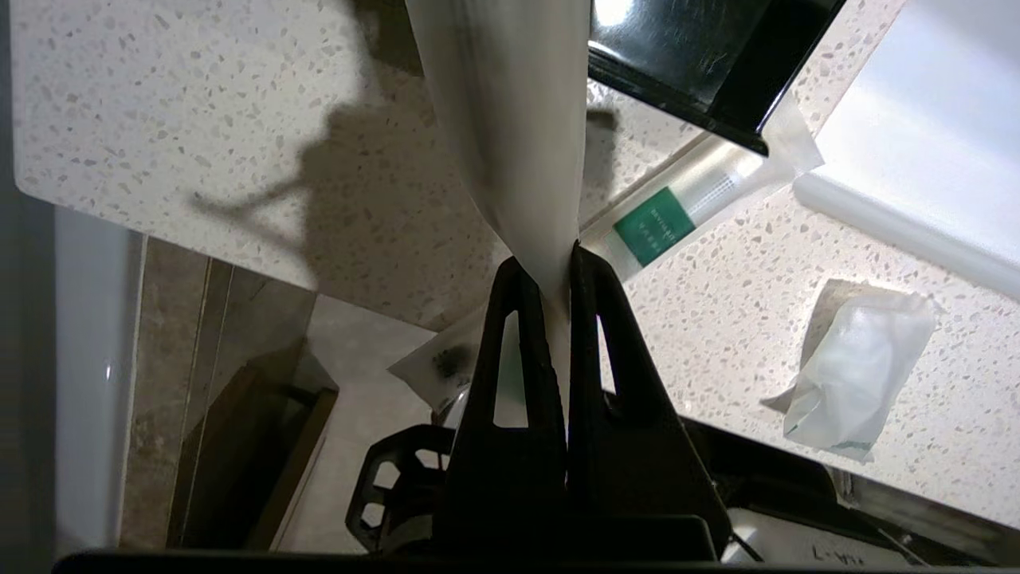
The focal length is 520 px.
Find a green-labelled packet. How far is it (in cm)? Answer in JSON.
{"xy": [677, 215], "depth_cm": 22.1}
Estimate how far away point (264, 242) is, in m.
0.24
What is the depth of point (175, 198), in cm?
23.3
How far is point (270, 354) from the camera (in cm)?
103.1
